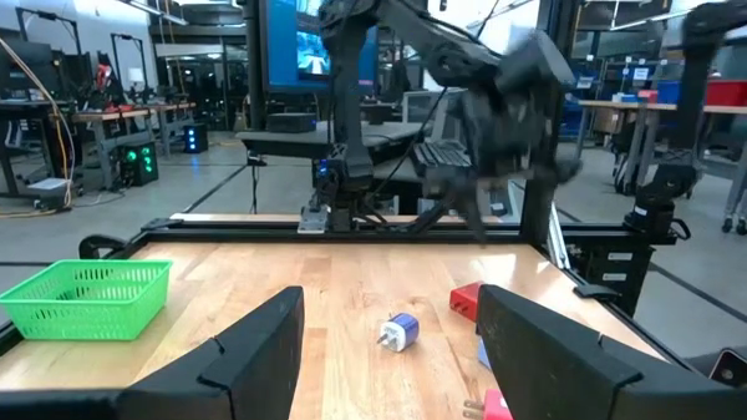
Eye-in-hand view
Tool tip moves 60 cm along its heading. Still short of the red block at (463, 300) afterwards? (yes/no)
No.
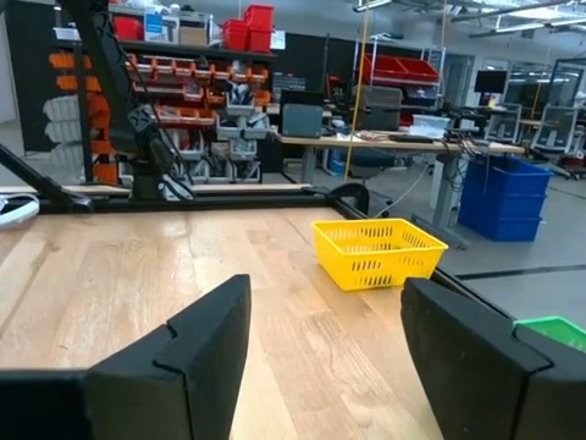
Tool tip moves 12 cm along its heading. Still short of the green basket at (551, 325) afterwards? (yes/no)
Yes.
